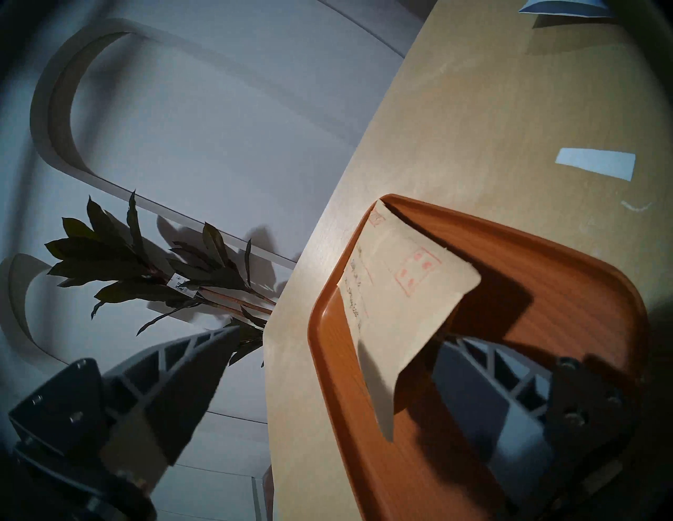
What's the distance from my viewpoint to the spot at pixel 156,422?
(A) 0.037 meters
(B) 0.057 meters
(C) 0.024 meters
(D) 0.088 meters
(B) 0.057 meters

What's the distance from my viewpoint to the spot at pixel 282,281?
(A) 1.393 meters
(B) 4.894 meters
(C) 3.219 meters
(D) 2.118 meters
(A) 1.393 meters

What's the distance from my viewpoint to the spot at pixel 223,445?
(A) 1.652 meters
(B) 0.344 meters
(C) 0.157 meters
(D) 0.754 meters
(A) 1.652 meters

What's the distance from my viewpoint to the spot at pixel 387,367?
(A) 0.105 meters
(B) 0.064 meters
(A) 0.105 meters

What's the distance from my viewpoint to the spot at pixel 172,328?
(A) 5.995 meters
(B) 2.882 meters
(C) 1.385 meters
(C) 1.385 meters

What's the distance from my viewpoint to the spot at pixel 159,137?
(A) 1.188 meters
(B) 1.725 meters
(A) 1.188 meters

